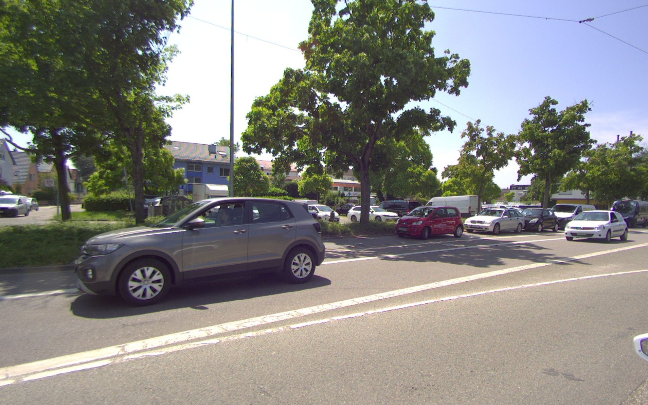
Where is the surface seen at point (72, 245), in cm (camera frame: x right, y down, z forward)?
(-637, 104, 850)

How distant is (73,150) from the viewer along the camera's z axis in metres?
15.7

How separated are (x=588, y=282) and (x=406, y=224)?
883cm

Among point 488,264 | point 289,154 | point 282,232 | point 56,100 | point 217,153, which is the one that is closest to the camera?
point 282,232

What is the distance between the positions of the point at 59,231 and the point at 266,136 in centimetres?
874

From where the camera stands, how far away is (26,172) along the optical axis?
65526mm

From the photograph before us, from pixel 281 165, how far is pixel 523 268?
1532 cm

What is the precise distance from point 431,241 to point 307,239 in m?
8.38

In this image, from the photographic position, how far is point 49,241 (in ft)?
27.9

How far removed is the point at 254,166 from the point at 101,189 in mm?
15262

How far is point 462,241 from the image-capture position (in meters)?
13.3

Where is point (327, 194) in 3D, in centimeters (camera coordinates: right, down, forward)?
(61, -129, 5587)

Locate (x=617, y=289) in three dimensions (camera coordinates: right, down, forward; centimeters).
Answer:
(527, 149, 594)

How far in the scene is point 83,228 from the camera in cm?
949

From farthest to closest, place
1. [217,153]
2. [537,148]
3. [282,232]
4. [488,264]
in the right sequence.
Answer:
[217,153] > [537,148] > [488,264] > [282,232]

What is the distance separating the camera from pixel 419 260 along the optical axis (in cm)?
857

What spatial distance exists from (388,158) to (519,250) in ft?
26.5

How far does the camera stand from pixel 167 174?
3474 cm

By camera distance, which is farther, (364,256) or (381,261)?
(364,256)

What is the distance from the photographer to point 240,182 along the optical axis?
3750cm

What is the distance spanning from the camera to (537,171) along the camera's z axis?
91.4 feet

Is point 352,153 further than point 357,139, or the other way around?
point 352,153

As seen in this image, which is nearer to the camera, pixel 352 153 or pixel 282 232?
pixel 282 232
